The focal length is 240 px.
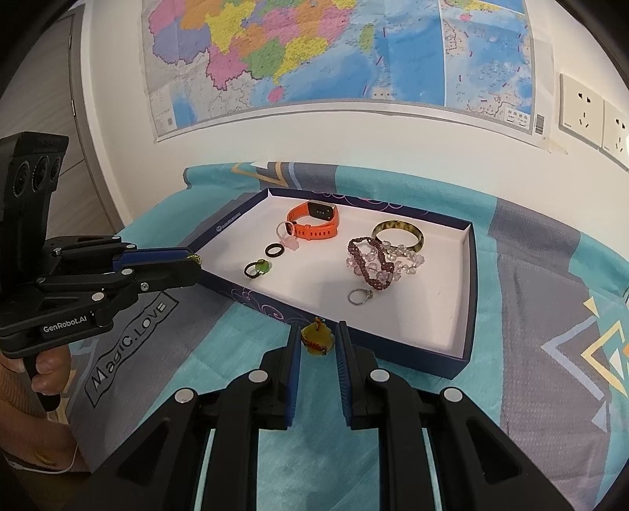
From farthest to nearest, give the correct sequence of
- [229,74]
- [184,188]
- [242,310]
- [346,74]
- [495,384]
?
[184,188], [229,74], [346,74], [242,310], [495,384]

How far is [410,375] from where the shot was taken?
156 millimetres

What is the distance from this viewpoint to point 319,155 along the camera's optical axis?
1.243ft

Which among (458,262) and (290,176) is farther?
(290,176)

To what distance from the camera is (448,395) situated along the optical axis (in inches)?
2.51

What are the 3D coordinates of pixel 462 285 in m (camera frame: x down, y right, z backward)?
(0.015, 0.146, -0.211)

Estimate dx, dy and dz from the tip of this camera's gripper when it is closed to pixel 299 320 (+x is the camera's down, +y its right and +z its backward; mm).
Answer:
(2, -14, -55)

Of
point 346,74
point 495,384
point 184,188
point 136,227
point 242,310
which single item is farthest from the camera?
point 184,188

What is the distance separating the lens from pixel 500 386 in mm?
130

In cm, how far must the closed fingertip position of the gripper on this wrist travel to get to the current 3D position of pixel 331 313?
7.8

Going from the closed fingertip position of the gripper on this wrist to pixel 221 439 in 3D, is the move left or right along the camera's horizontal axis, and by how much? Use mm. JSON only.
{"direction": "left", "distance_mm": 26}

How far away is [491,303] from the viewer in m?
0.190

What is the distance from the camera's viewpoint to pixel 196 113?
0.434m

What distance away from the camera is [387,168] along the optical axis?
337mm

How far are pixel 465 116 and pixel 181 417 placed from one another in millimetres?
391

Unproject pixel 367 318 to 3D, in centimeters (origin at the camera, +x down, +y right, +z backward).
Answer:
(4.0, 4.3, -19.9)

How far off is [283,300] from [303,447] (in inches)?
5.20

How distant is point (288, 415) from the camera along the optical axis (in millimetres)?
69

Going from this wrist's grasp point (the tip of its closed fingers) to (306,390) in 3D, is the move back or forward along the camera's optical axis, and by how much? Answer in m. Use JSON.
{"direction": "forward", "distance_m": 0.029}

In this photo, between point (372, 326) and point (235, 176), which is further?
point (235, 176)

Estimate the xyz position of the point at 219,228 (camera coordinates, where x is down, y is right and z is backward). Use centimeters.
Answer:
(-5.6, -12.7, -29.4)

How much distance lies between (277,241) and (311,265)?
0.215ft

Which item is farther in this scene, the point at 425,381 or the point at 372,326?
the point at 372,326

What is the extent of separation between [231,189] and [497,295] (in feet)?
1.631

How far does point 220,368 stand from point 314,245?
17.0cm

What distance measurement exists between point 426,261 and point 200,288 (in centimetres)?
25.1

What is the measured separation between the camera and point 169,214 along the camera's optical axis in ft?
1.377
